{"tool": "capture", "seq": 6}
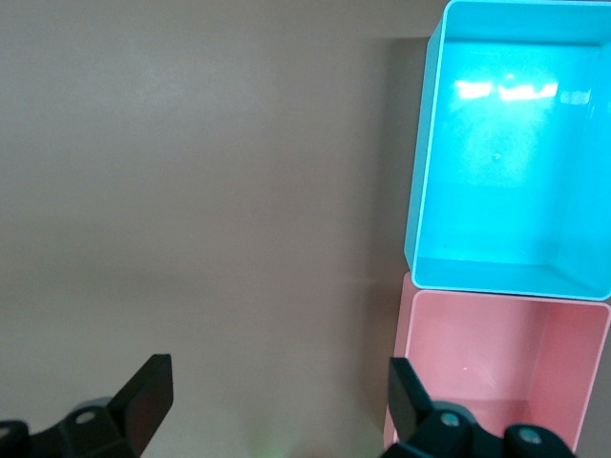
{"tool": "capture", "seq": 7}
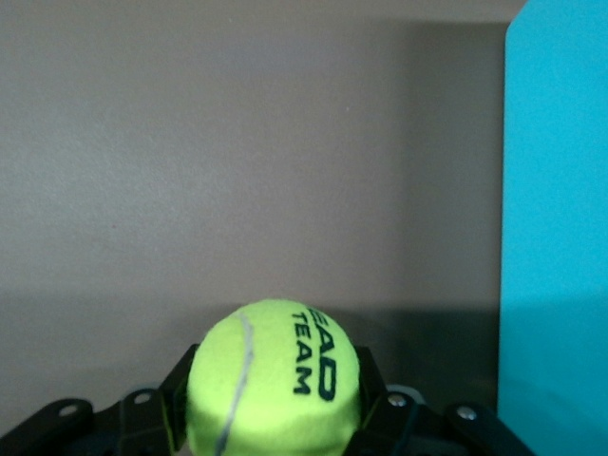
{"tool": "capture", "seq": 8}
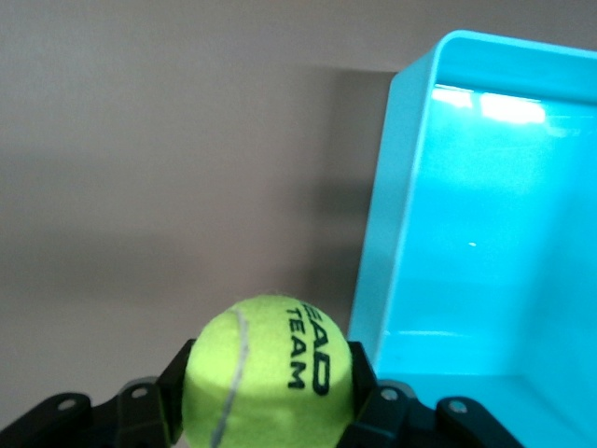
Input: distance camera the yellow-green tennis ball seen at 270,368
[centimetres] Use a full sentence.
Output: The depth of the yellow-green tennis ball seen at 270,368 is 11.6 cm.
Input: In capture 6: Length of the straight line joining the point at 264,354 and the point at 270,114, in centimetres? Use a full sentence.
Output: The point at 270,114 lies at a distance from the point at 264,354 of about 36.9 cm.
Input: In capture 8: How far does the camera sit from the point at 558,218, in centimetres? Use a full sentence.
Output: Relative to the camera, the point at 558,218 sits at a depth of 36.2 cm.
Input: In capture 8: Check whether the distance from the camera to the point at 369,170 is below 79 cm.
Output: yes
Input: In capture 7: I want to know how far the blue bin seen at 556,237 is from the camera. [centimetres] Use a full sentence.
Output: Along the camera's viewing axis, the blue bin seen at 556,237 is 13.6 cm out.
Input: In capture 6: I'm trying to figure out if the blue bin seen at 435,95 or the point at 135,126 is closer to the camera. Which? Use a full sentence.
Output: From the camera's viewpoint, the closer of the blue bin seen at 435,95 and the point at 135,126 is the blue bin seen at 435,95.
